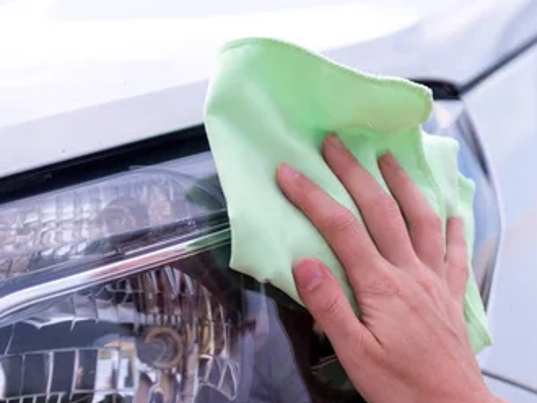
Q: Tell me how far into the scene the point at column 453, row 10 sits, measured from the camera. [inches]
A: 41.0
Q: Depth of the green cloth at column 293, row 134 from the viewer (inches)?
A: 36.0
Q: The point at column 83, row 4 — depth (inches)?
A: 37.8
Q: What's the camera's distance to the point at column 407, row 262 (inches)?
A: 36.7
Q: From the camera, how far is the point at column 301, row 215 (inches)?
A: 35.2
